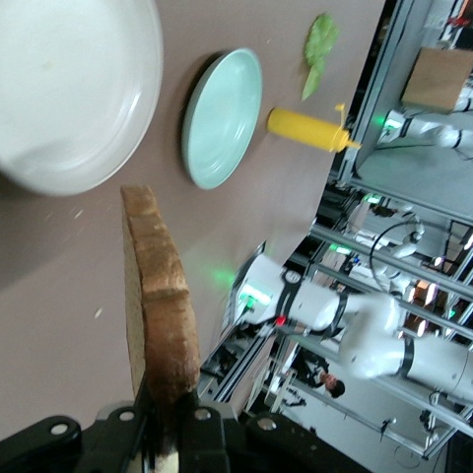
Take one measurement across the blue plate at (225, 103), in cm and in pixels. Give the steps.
Physical size ≈ 20.1 cm
Edges: (198, 185), (244, 48)
Size in the image = sqrt((244 - 198)^2 + (185 - 48)^2) = 145 px
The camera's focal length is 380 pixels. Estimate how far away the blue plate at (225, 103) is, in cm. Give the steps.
Distance = focal length * physical size / size in the image = 380 * 20.1 / 145 = 52.7 cm
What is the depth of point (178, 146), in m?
0.53
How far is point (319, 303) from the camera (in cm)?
99.1
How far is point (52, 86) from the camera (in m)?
0.30
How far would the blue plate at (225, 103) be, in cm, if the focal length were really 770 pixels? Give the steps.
Distance = focal length * physical size / size in the image = 770 * 20.1 / 145 = 106.7 cm
